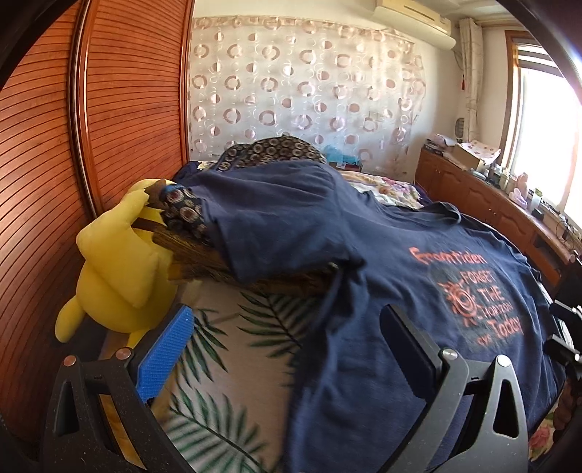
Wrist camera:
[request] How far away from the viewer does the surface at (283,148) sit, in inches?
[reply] 13.6
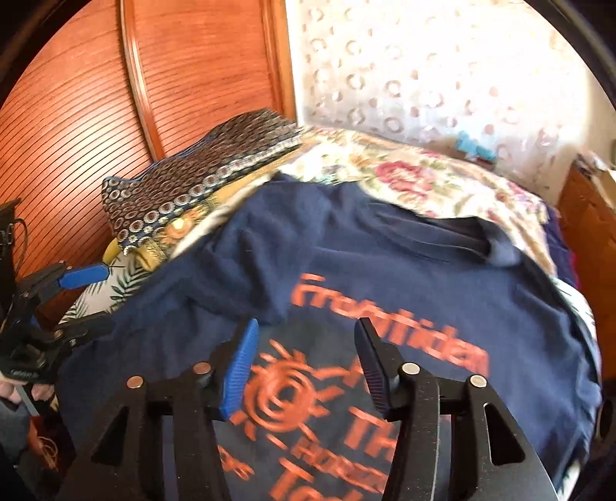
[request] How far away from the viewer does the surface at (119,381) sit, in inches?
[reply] 4.5
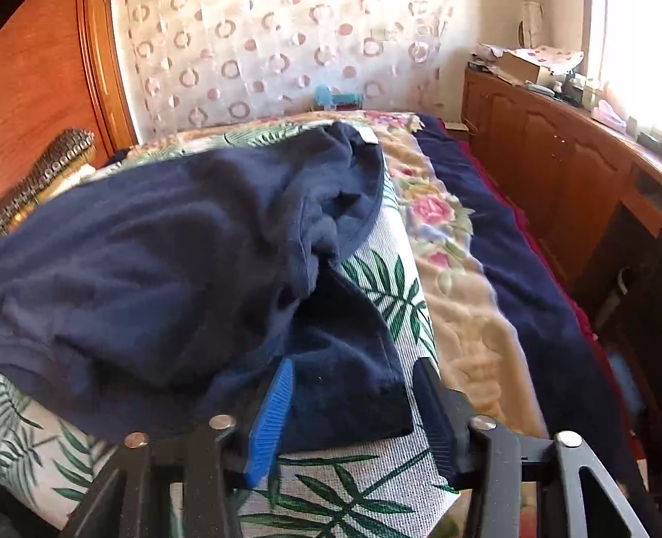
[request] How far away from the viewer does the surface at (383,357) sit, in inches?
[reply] 5.2
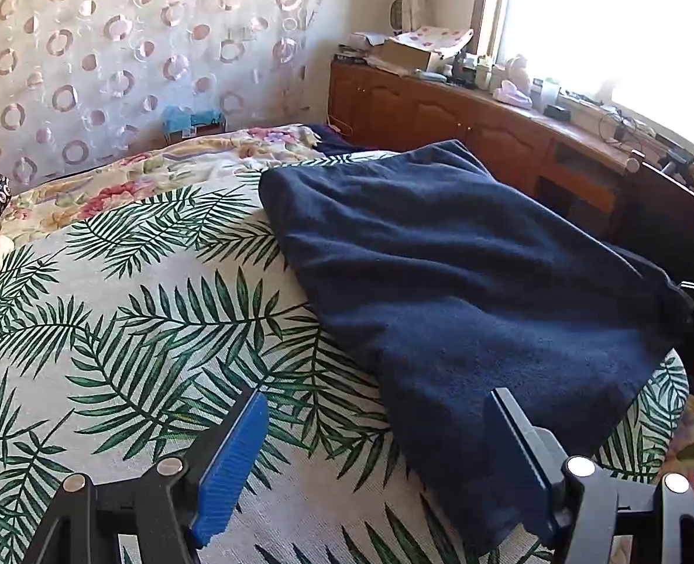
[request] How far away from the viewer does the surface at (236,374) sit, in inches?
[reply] 7.5
